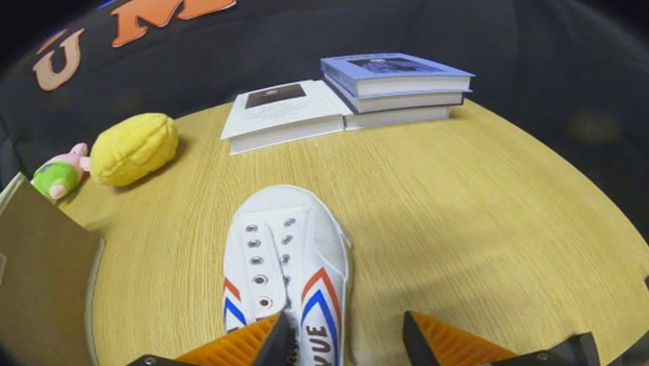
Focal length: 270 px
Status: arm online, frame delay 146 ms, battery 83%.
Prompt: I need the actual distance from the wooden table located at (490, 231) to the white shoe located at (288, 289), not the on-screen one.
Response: Around 180 millimeters.

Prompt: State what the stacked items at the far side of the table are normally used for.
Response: Reading

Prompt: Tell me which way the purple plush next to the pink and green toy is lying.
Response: The plush next to the pink and green toy is yellow, not purple, and it is lying on its side lengthwise.

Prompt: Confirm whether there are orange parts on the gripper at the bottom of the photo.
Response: Yes, the gripper has orange parts.

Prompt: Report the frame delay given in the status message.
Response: The frame delay is 146 ms.

